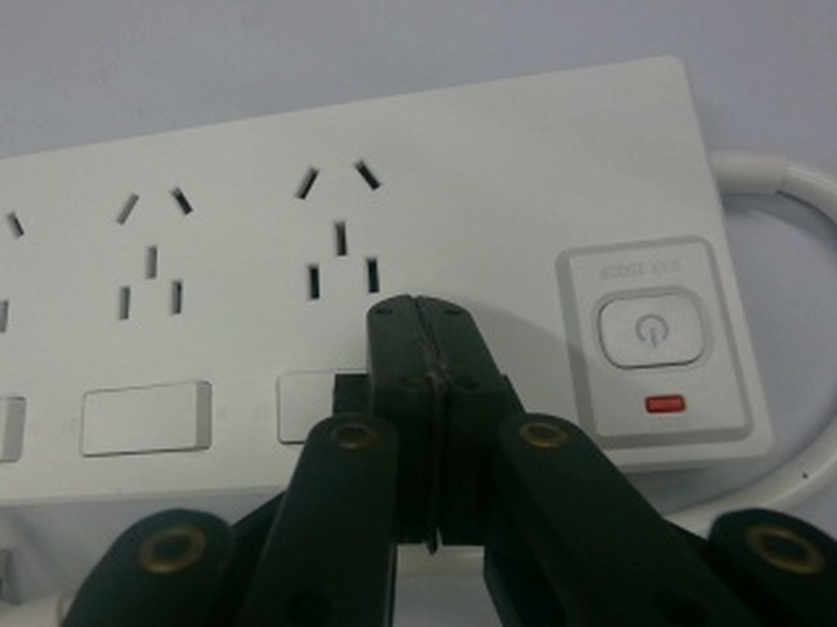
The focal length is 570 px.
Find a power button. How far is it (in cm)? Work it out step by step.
Location: (649, 325)
Edges: (603, 334), (702, 327)
Span in the image = √((702 − 603)² + (334 − 327)²) = 99 px
True span ≈ 1.7 cm
Distance from the camera = focal length × true span / span in the image = 570 × 1.7 / 99 = 9.8 cm
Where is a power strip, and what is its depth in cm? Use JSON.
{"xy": [95, 301], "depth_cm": 13.1}
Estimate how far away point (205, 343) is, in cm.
12.3
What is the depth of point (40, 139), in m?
0.178
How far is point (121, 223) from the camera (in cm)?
13.5
